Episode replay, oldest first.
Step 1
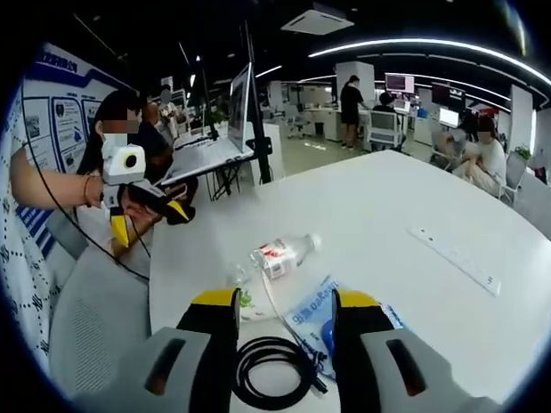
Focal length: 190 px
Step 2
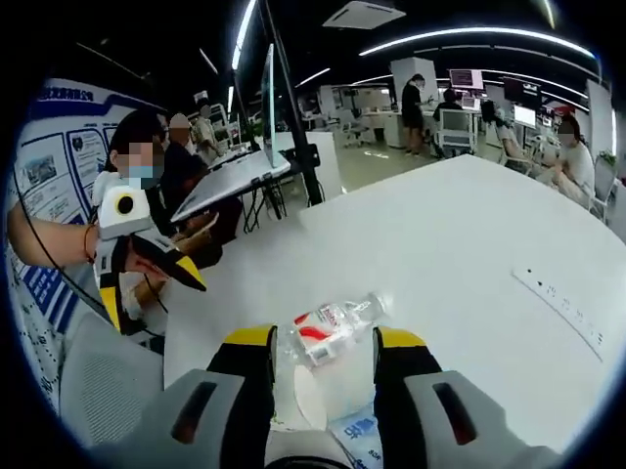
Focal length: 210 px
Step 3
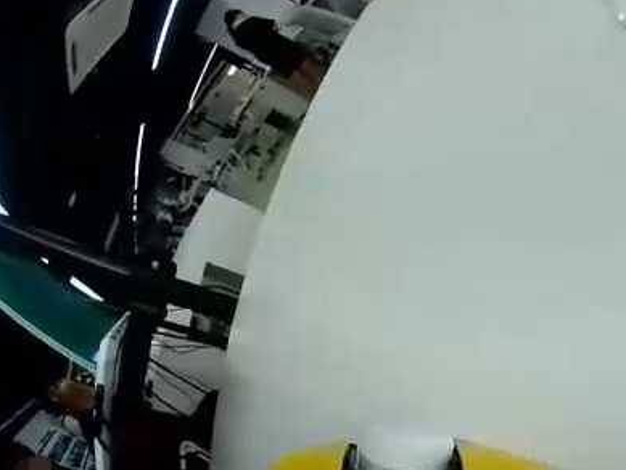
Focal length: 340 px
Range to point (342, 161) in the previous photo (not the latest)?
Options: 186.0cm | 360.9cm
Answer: 360.9cm
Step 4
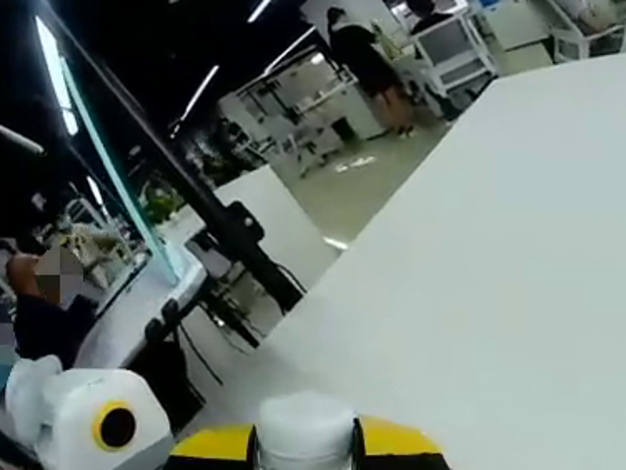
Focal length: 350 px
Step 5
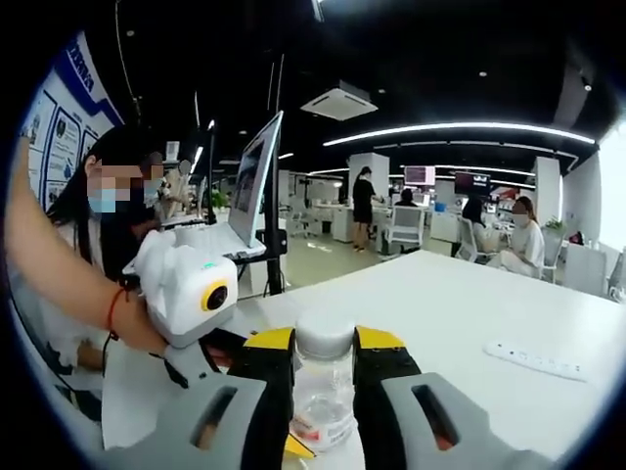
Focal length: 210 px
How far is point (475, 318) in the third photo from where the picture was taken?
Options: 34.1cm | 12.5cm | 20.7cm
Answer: 12.5cm
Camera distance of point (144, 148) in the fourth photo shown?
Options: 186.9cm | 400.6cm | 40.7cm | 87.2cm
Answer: 40.7cm
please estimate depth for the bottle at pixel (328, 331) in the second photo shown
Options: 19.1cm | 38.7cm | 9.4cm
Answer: 19.1cm
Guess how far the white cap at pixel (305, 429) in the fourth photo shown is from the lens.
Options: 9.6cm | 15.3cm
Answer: 9.6cm
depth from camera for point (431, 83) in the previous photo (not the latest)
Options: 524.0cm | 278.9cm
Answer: 278.9cm
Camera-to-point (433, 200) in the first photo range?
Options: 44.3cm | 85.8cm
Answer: 44.3cm
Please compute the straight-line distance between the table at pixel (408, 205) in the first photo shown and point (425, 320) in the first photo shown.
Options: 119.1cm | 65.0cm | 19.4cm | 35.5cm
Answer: 35.5cm
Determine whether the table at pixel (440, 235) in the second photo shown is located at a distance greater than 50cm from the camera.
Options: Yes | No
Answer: No
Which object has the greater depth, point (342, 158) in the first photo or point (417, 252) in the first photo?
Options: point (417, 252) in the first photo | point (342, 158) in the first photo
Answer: point (342, 158) in the first photo
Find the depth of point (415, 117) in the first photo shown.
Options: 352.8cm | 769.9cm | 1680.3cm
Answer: 352.8cm
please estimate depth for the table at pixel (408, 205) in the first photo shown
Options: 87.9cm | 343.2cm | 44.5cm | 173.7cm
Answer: 44.5cm
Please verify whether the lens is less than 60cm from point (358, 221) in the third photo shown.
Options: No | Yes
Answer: Yes
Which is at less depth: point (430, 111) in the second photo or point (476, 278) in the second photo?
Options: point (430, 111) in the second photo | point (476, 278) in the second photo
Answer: point (476, 278) in the second photo
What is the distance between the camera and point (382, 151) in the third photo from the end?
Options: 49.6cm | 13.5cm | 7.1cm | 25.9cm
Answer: 25.9cm
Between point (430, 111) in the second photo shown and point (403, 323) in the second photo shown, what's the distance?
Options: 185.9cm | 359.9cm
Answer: 359.9cm
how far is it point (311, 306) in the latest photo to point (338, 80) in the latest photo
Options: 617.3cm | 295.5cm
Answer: 295.5cm
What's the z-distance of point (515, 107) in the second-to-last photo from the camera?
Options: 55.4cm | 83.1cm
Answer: 55.4cm
